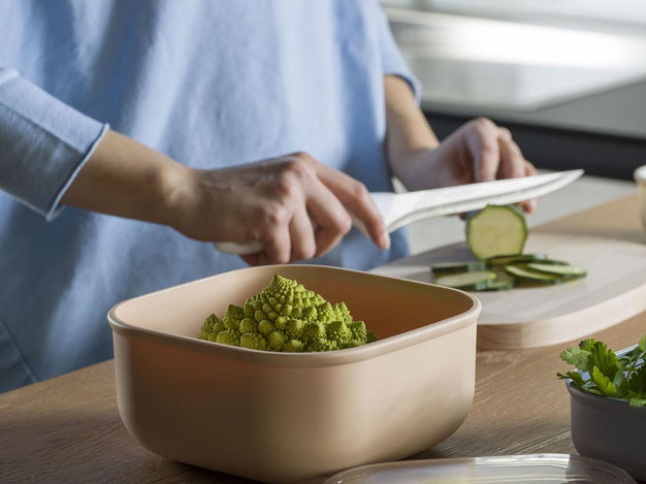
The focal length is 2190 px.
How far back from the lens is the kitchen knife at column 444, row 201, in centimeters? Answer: That's 165.5 centimeters.
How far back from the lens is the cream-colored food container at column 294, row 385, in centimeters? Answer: That's 121.1 centimeters.
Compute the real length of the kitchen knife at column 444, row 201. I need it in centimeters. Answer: It comes to about 28.3 centimeters.
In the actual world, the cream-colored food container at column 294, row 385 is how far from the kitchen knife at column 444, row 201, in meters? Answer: I'd say 0.462 meters.
